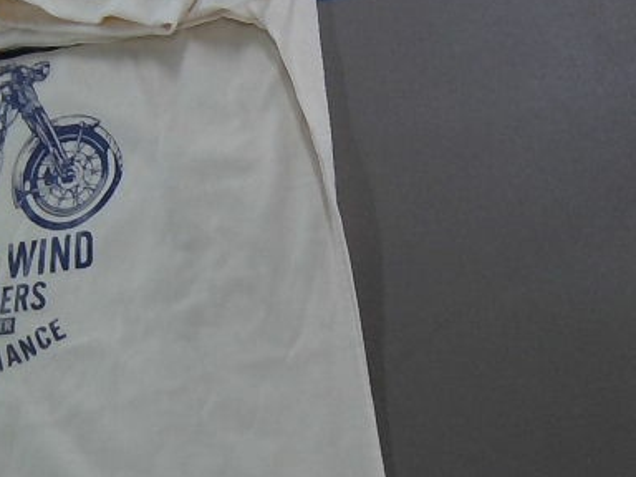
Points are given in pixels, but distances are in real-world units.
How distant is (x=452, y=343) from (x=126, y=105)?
7.35 inches

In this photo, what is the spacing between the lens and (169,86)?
1.186 ft

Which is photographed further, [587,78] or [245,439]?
[587,78]

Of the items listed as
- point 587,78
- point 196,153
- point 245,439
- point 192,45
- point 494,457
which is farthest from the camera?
point 192,45

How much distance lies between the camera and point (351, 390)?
29.0 cm

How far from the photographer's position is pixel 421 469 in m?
0.274

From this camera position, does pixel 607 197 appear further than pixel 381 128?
No

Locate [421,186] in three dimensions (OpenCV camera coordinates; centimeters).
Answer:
(4.3, -2.1, 31.4)

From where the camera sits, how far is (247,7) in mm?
355

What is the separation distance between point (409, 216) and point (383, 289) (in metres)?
0.033

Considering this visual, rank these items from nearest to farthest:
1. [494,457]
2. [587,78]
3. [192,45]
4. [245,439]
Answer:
[494,457], [245,439], [587,78], [192,45]

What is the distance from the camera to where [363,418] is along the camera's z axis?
0.285 m

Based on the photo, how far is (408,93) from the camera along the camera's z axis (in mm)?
331

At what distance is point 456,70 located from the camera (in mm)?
330

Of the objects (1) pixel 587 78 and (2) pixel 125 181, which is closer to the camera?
(1) pixel 587 78

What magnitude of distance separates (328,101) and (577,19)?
4.41 inches

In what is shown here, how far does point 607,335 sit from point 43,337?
227 millimetres

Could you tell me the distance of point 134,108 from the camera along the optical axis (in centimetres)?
36.1

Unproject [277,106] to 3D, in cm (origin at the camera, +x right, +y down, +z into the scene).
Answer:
(-1.8, -5.8, 34.5)

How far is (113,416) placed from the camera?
0.308 meters

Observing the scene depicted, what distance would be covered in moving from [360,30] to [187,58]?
8.1 cm

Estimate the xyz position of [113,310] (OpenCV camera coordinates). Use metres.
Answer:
(-0.085, 0.030, 0.325)
